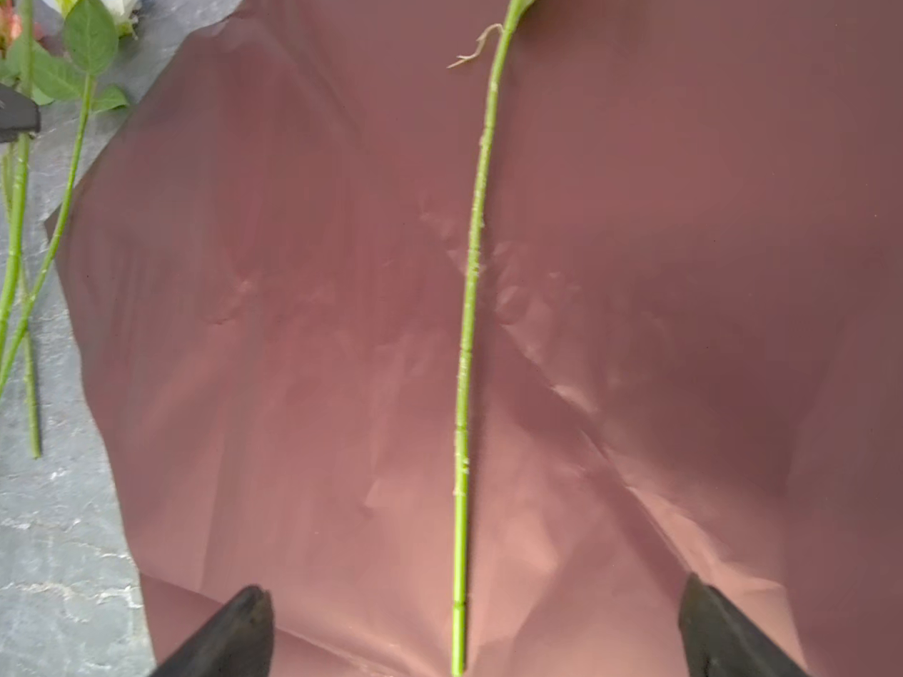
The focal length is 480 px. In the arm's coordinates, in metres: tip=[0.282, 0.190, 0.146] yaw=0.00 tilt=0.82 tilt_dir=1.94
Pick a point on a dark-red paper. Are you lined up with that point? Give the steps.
Dark-red paper: at (823, 260)
Spot straight below the gripper: (576, 543)
Gap right in the picture: about 0.112 m
Gap up in the picture: about 0.110 m
Picture right, in the arm's axes = (cos(yaw), sin(yaw)) = (cos(0.00), sin(0.00)) = (1.000, 0.000)
Picture up, in the arm's axes = (-sin(yaw), cos(yaw)) = (0.000, 1.000)
Move = gap right * picture right + gap up * picture up = 0.112 * (1.000, 0.000) + 0.110 * (0.000, 1.000) = (0.112, 0.110) m
Target = tip + move = (0.282, 0.190) + (0.112, 0.110) = (0.394, 0.300) m
Distance to move = sqrt(0.112^2 + 0.110^2) = 0.157 m
Lined up (within 0.02 m)? 0.157 >= 0.02, so no
